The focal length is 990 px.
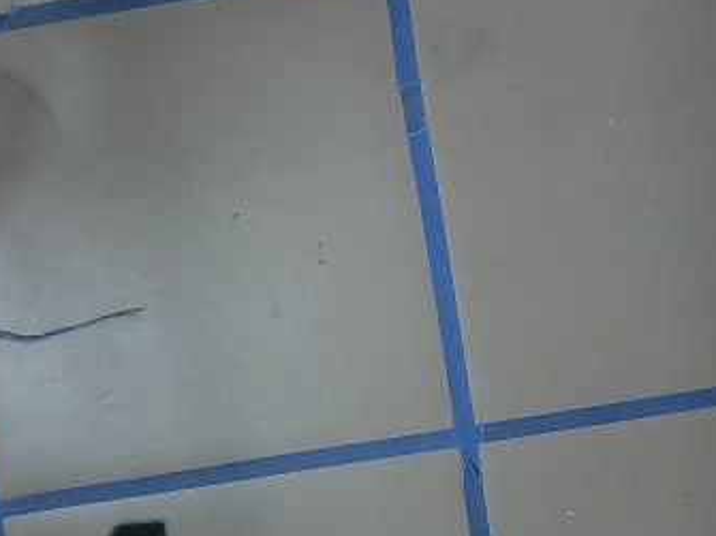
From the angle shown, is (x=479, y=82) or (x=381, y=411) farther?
(x=381, y=411)

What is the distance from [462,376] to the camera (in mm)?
495

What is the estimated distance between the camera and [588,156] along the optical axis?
465mm

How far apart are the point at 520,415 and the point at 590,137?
0.466 ft

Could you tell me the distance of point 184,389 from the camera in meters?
0.50

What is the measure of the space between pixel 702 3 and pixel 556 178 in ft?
0.34

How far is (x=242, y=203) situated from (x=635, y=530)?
257 mm

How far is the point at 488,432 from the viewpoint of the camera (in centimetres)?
50.2

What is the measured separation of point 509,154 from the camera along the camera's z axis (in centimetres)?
46.7

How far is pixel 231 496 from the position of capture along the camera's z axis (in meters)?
0.52

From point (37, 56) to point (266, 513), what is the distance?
0.25 meters

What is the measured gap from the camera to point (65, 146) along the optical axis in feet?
1.56

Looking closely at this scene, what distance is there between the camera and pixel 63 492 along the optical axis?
519 mm

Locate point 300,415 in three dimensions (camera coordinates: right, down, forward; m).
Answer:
(-0.028, 0.073, 0.504)

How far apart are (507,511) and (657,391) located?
0.10 metres

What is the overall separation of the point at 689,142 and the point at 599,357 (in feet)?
0.37

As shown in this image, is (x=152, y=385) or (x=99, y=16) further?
(x=152, y=385)

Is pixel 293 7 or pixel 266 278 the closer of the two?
pixel 293 7

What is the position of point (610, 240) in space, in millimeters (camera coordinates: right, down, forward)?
(121, -13, 475)

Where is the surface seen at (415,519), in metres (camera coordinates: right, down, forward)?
(0.029, 0.127, 0.515)

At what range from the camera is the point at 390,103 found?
0.46m
